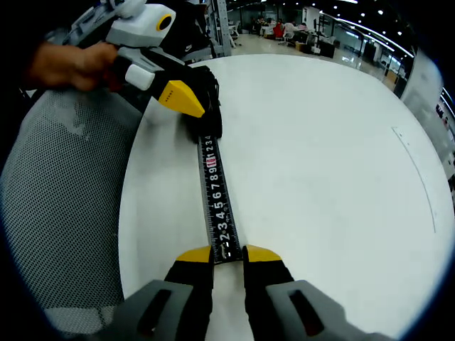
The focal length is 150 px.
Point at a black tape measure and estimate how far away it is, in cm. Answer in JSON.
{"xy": [222, 230], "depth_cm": 12.0}
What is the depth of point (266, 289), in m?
0.056
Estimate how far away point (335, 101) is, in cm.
23.1
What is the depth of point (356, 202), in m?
0.130
